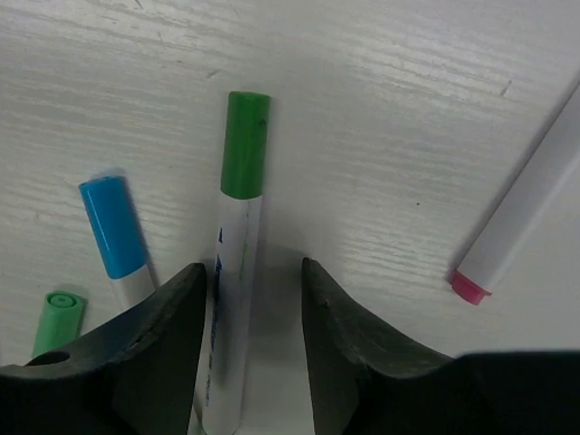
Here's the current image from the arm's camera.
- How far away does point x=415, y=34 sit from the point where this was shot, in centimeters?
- That's 13.1 cm.
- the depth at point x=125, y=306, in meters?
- It's roughly 0.145 m from the lens.
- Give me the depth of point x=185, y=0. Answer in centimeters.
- Maybe 12.5 cm.
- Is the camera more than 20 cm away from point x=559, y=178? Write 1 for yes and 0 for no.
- 0
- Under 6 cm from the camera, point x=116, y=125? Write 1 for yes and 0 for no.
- 0
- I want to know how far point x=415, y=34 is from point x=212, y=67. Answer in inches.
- approx 2.3 in
